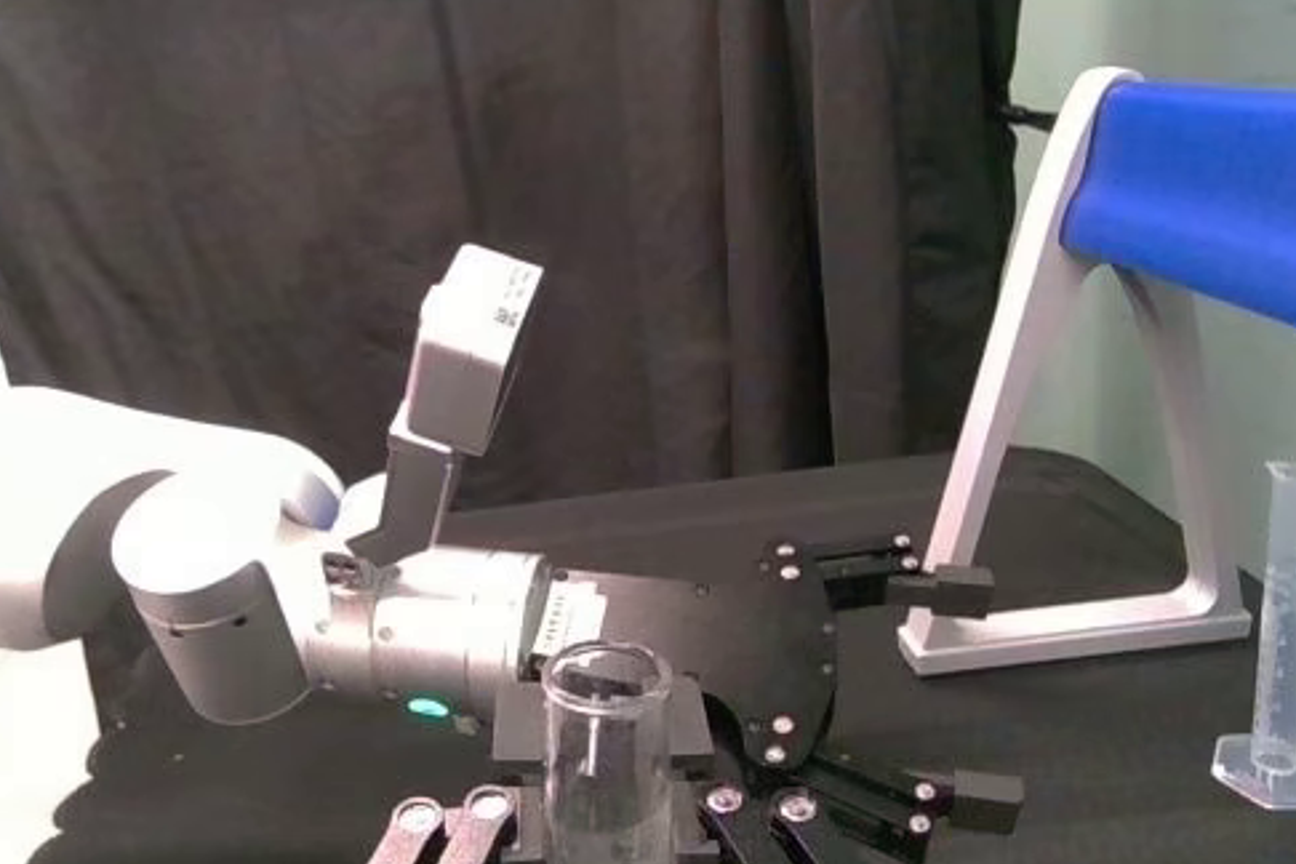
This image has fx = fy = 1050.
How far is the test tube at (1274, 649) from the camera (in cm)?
41.5
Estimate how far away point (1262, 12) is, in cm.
85.0
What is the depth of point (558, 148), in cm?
116.8
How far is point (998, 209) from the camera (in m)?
0.875
